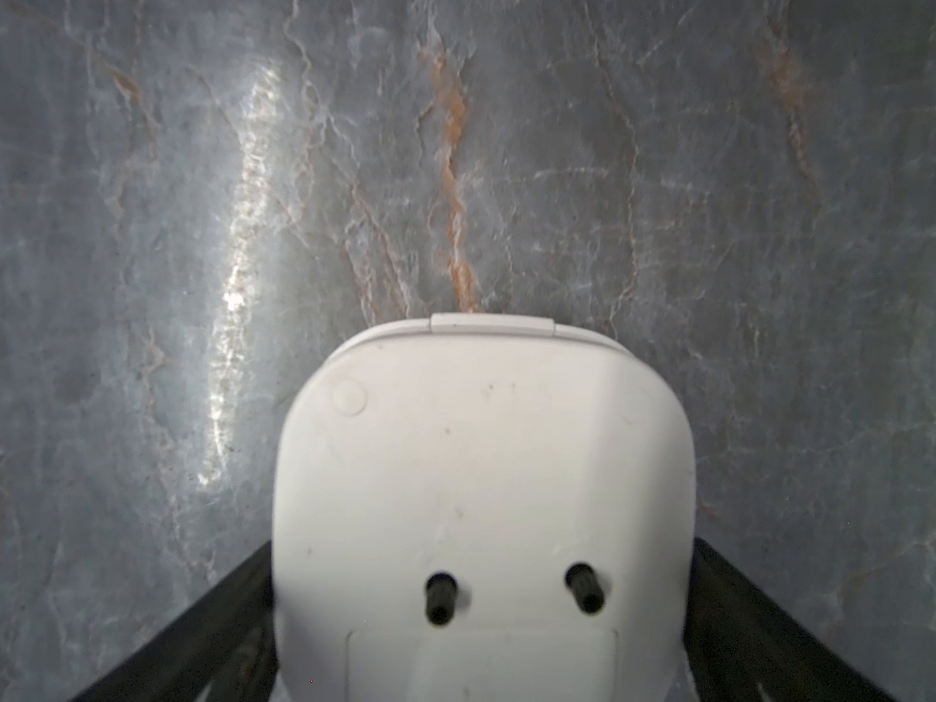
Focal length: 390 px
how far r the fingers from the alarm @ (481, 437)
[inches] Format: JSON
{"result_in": 1.6}
